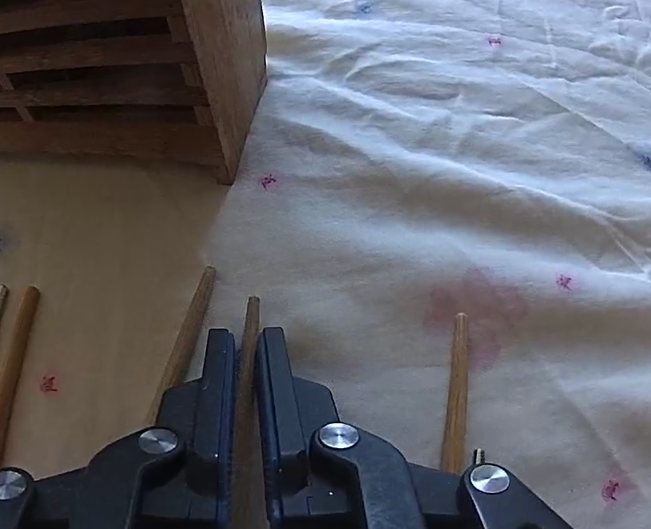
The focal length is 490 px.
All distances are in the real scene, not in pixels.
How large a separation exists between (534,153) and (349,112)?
69mm

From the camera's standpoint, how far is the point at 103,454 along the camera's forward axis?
0.069 metres

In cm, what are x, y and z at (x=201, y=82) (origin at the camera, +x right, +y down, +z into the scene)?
(-3.3, -4.9, 12.5)

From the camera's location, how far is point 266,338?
11.0cm

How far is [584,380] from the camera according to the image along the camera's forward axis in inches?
4.83

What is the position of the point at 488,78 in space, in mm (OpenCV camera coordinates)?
(68, -72, 182)

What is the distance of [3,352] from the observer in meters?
0.130

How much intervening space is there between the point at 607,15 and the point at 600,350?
0.617ft

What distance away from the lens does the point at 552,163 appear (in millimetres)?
160

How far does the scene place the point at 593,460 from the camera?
11.2 centimetres

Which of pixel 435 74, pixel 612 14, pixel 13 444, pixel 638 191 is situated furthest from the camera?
pixel 612 14

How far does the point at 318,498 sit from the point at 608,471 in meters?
0.090

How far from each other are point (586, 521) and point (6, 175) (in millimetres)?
232

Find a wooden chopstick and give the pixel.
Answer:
[251, 324]

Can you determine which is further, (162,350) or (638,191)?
(638,191)

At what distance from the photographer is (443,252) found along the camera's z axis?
0.144 meters

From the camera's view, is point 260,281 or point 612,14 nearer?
point 260,281

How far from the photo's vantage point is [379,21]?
20.3cm
